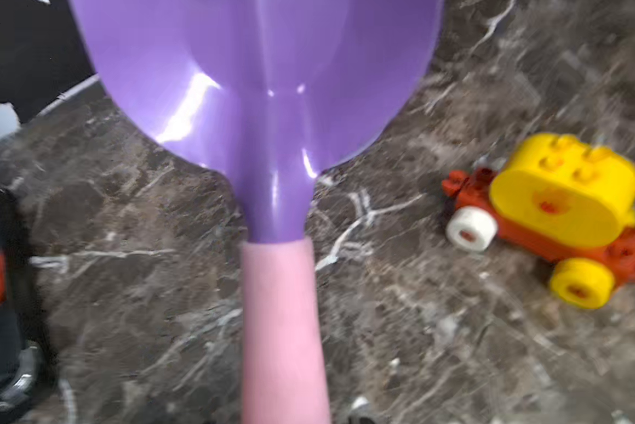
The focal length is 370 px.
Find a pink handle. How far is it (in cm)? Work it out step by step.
Pixel: (284, 361)
Endpoints: (242, 404), (328, 400)
Apparent span = √((328 - 242)² + (404 - 400)²) = 86 px
Physical span ≈ 1.8 cm
Distance = focal length × physical span / apparent span = 370 × 1.8 / 86 = 7.7 cm
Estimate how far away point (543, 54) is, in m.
0.352
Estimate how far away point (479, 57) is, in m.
0.364
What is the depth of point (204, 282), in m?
0.270
